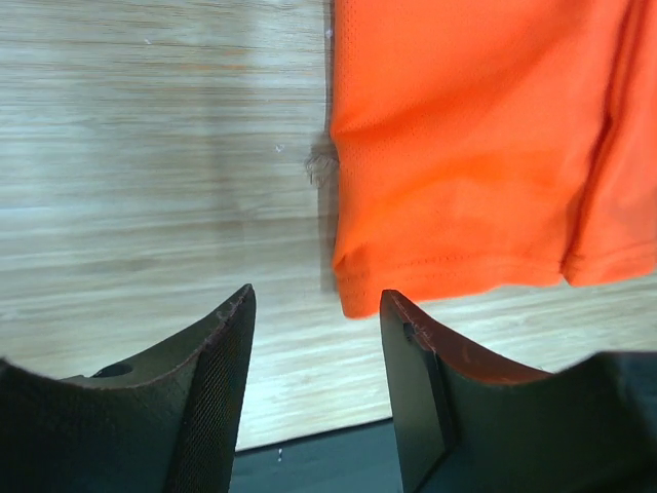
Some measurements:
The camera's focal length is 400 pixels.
| TCP to the orange cloth seen at x=494, y=127 along tool axis (m) | 0.053 |
| the orange cloth seen at x=494, y=127 left/right from fingers (m) | right by 0.067 |
